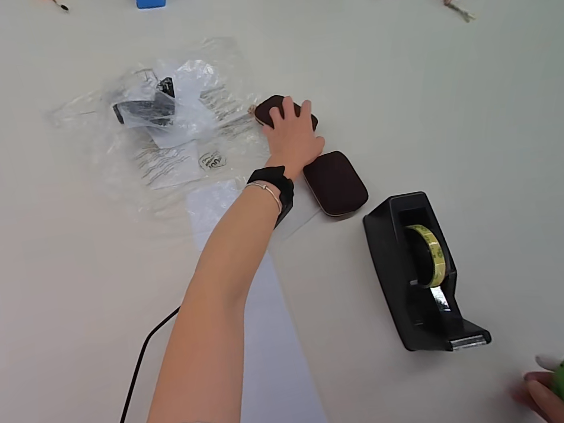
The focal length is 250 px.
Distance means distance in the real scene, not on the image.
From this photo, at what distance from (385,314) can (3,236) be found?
25.37 inches

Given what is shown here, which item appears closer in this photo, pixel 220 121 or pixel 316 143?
pixel 316 143

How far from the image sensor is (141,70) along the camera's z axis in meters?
0.530

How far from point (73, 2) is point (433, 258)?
3.198ft

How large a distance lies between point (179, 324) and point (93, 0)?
2.794 ft

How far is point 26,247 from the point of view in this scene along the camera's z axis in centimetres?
46.5

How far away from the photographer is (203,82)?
53.5 cm

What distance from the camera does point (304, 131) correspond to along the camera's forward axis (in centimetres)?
39.1

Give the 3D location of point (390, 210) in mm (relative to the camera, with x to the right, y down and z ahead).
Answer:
(148, -2, 345)

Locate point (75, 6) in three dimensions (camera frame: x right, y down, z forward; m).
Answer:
(-0.518, -0.513, 0.631)

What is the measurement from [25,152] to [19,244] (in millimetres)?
176

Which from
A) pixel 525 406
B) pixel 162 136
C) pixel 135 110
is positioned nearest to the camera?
pixel 525 406

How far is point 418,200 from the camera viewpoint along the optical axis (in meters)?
0.355

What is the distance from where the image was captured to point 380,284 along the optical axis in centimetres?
38.8

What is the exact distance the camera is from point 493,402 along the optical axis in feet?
1.093

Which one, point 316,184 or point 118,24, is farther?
point 118,24

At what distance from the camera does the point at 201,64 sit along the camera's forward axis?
1.758 ft

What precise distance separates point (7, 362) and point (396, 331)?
616 mm

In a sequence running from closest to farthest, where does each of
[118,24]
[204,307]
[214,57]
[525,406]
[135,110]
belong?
1. [204,307]
2. [525,406]
3. [135,110]
4. [214,57]
5. [118,24]

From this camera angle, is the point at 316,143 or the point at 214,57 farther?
the point at 214,57

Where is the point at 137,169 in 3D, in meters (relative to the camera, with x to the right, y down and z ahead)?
(-0.254, -0.073, 0.444)

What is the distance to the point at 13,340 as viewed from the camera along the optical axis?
0.424 m

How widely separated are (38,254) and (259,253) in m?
0.484
